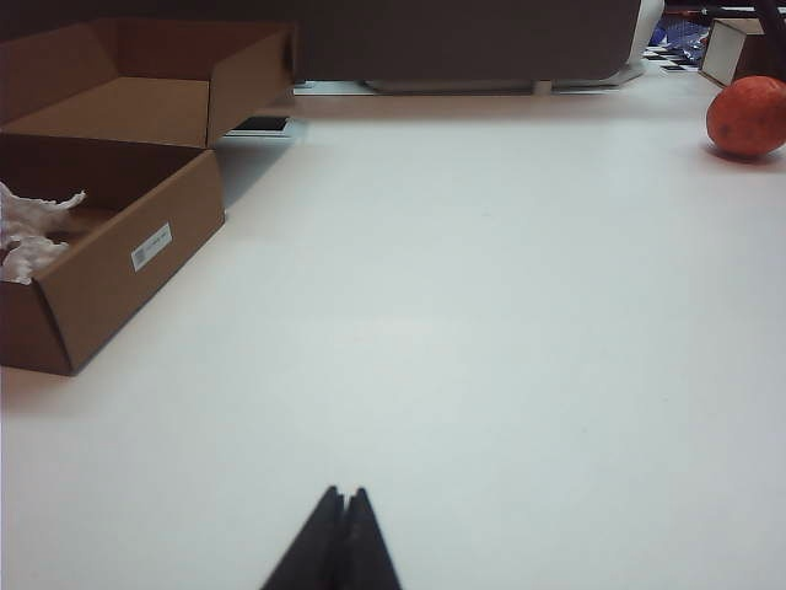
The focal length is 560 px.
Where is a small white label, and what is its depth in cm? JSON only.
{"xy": [156, 242], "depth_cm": 36.1}
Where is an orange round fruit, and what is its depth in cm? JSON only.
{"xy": [746, 116], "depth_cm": 52.6}
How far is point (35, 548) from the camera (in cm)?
22.4
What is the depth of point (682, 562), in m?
0.220
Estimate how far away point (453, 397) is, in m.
0.292
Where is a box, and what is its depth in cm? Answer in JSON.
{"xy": [738, 52], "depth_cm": 72.7}
